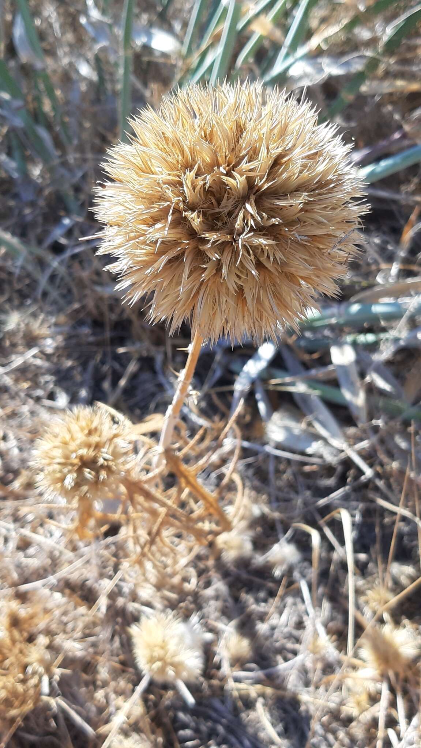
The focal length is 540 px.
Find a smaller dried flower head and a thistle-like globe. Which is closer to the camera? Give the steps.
Smaller dried flower head: at (84, 454), depth ≈ 15.7 cm
Thistle-like globe: at (230, 211), depth ≈ 12.9 cm
Depths: 12.9 < 15.7
Answer: thistle-like globe
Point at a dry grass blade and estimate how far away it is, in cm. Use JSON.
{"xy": [350, 574], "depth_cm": 21.7}
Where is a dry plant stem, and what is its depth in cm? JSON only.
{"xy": [179, 396], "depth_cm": 15.3}
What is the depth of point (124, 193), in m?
0.133
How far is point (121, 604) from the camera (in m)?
0.226
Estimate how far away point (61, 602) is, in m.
0.221
